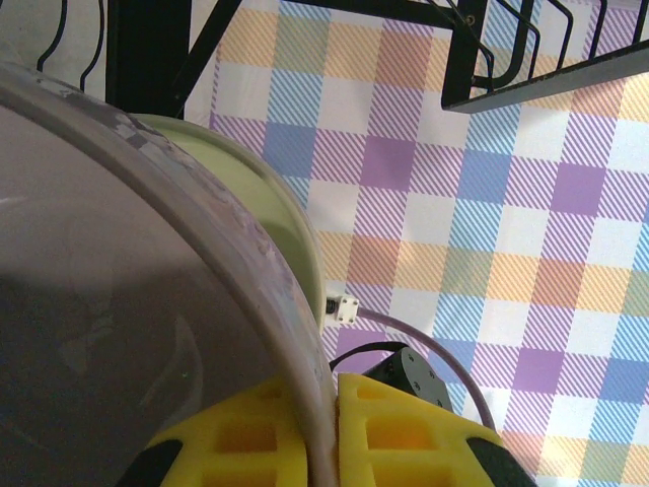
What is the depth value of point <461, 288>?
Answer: 737mm
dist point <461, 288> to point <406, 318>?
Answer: 117mm
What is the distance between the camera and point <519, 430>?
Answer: 782mm
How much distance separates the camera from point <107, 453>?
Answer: 126mm
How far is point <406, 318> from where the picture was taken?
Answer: 743mm
